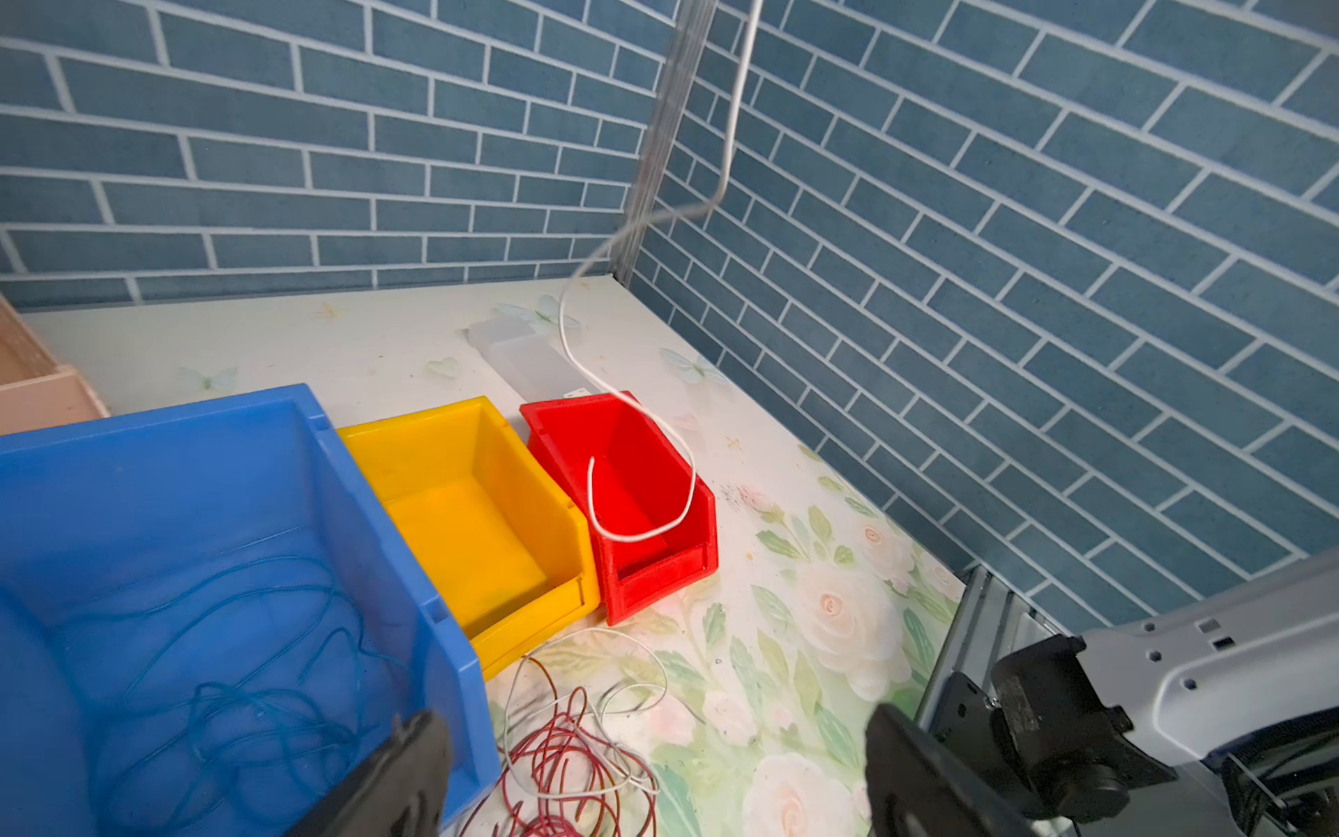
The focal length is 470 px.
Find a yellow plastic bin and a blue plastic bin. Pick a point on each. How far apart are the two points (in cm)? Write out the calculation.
Yellow plastic bin: at (490, 524), depth ≈ 39.2 cm
Blue plastic bin: at (230, 626), depth ≈ 28.2 cm
Difference in the image plane ≈ 12.5 cm
Depth difference = 39.2 - 28.2 = 11.0 cm
Total distance = √(difference in the image plane² + depth difference²) = √(12.5² + 11.0²) = 16.7 cm
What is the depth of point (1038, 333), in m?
0.508
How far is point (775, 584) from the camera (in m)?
0.465
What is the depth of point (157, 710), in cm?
24.6
